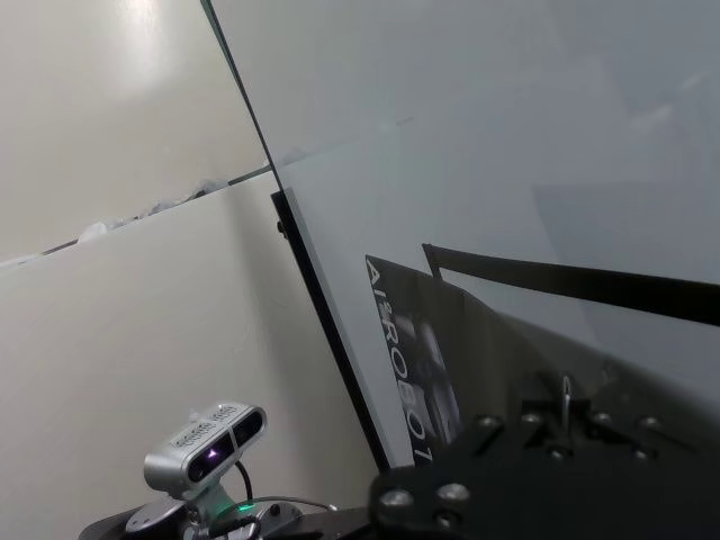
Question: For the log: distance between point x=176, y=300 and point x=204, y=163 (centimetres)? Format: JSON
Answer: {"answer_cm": 28.4}

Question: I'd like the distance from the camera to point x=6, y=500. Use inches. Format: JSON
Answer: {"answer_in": 43.4}

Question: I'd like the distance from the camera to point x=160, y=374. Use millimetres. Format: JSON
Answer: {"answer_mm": 1121}

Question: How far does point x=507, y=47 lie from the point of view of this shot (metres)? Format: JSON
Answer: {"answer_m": 0.282}

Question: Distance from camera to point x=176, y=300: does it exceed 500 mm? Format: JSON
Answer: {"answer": true}

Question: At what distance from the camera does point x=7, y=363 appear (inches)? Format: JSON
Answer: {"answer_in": 42.7}

